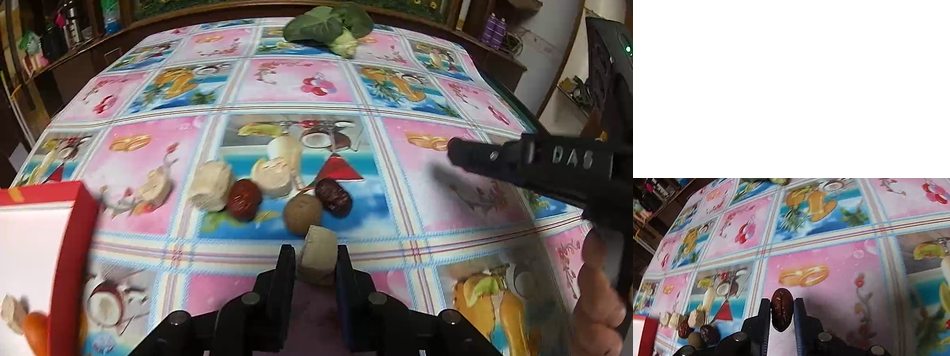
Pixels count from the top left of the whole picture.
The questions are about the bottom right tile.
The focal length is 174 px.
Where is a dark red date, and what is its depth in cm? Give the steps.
Location: (781, 313)
Edge pixels: (781, 287), (781, 332)
Apparent size = 332 − 287 = 45 px
True size ≈ 3.2 cm
Depth = focal length × true size ÷ apparent size = 174 × 3.2 ÷ 45 = 12.4 cm
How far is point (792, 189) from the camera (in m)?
0.277
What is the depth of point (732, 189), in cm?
41.1
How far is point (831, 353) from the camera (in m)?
0.065
